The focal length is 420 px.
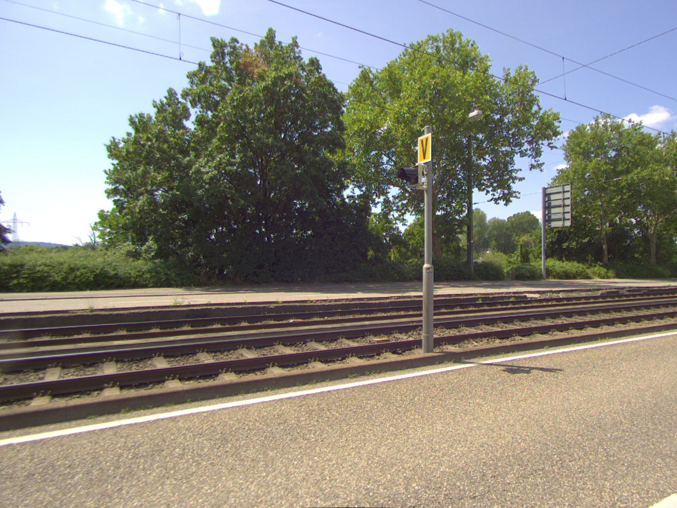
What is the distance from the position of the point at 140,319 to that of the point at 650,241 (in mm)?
58367

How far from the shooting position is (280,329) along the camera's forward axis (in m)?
9.35

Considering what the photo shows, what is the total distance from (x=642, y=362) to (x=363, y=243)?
21.0 metres

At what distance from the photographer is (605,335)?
8212 millimetres

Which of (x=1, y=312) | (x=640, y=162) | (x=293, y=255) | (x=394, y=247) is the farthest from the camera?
(x=640, y=162)

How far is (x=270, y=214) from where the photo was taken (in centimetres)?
2302

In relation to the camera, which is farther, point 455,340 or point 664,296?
point 664,296

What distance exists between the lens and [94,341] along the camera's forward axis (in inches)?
301

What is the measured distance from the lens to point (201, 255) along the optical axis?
21.8 m

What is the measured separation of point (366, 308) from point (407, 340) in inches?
183

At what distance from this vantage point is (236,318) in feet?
36.5

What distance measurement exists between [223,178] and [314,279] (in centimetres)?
761

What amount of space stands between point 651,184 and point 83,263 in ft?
172

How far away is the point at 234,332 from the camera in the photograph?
886 cm

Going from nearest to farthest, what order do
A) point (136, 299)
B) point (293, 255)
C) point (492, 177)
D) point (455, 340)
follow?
point (455, 340)
point (136, 299)
point (293, 255)
point (492, 177)

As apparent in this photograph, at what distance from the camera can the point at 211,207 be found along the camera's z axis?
2255 cm

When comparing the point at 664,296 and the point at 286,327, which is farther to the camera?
the point at 664,296

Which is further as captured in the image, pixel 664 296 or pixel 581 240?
pixel 581 240

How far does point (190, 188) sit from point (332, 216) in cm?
843

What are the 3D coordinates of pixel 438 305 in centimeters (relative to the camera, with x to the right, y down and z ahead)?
(332, 165, 1378)

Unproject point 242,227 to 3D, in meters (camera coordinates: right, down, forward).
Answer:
(-5.16, -1.38, 22.61)

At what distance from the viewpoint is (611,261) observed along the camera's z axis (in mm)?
43469

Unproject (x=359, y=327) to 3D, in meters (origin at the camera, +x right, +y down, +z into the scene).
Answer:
(0.48, 1.58, 9.32)
